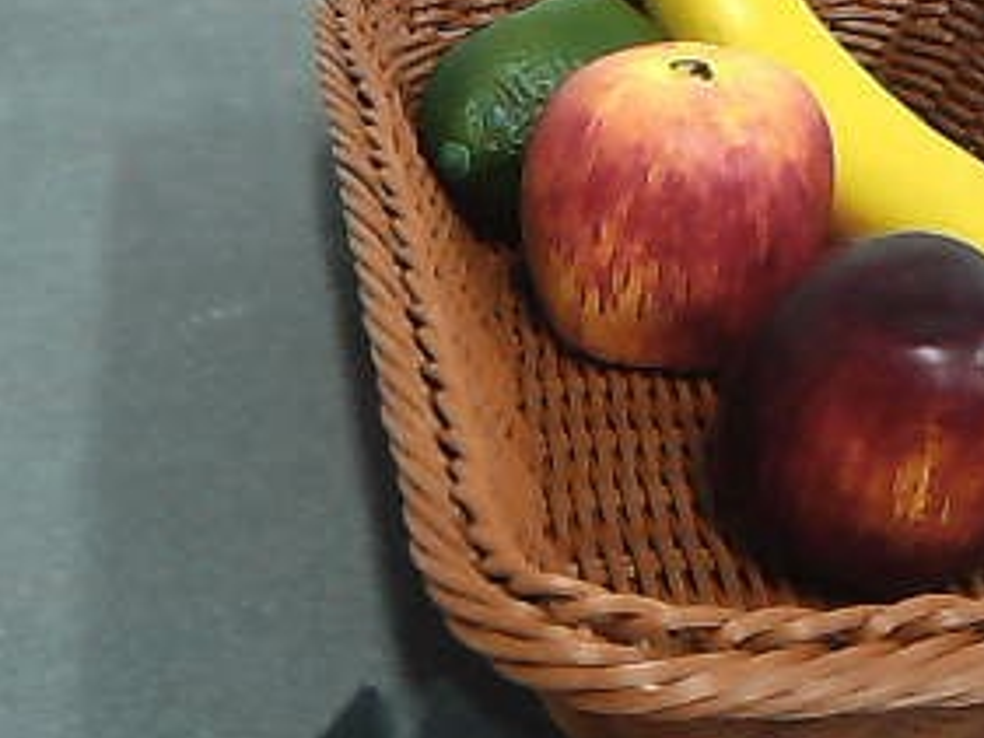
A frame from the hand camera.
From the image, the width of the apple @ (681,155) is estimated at 7 centimetres.
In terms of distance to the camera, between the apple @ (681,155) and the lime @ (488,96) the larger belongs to the lime.
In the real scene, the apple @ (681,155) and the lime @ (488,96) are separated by 8 centimetres, point to point.
